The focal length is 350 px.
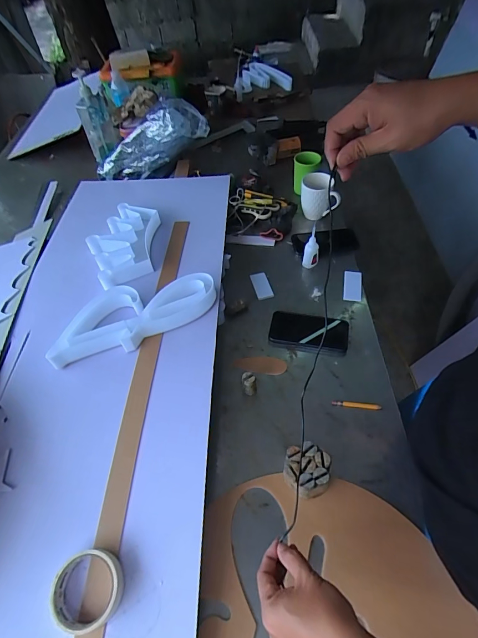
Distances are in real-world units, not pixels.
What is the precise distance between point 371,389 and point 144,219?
68.3 cm

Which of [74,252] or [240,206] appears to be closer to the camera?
[74,252]

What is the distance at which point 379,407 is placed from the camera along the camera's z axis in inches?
25.55

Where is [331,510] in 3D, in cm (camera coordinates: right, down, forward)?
(14.1, 29.1, 54.0)

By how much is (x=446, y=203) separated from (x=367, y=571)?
1669mm

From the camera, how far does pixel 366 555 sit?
1.646 ft

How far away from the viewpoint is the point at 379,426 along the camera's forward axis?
0.633 meters

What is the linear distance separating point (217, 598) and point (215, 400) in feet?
0.976

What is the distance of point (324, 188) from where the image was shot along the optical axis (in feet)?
2.983

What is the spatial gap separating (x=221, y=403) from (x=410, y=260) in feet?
5.014

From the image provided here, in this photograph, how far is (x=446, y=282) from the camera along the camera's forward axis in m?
1.749

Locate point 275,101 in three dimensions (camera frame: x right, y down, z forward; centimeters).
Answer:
(14.7, -86.8, 141.4)

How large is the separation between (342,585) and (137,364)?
0.481 meters

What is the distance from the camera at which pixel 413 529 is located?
533 millimetres

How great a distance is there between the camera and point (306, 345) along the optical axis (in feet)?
2.427

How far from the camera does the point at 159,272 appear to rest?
837 mm

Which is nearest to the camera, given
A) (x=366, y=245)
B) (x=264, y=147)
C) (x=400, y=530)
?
(x=400, y=530)

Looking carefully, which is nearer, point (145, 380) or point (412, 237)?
point (145, 380)

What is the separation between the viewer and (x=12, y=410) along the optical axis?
2.093ft

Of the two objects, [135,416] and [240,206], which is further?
[240,206]

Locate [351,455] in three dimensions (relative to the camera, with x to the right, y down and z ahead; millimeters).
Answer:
(192, 233, 607)

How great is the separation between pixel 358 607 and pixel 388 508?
0.139 metres

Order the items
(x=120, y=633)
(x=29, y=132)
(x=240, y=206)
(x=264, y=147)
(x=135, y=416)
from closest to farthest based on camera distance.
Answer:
1. (x=120, y=633)
2. (x=135, y=416)
3. (x=240, y=206)
4. (x=264, y=147)
5. (x=29, y=132)
